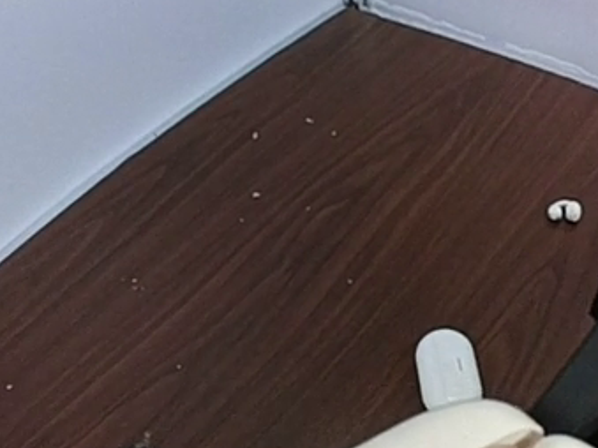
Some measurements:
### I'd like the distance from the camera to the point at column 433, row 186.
52 cm.

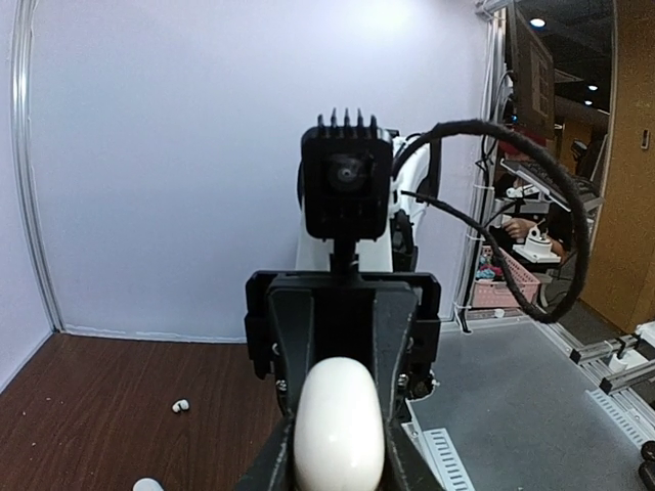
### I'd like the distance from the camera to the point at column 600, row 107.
329 cm.

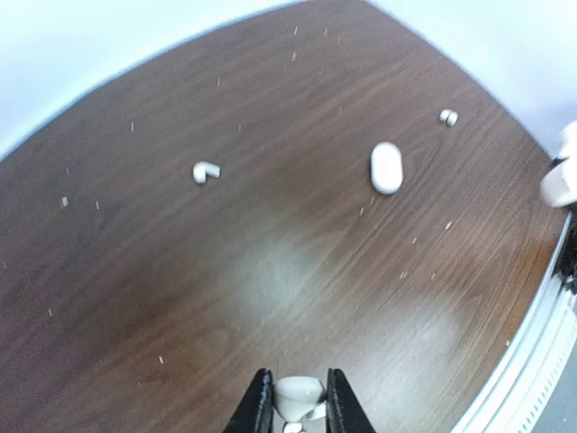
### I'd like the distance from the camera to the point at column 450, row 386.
29 cm.

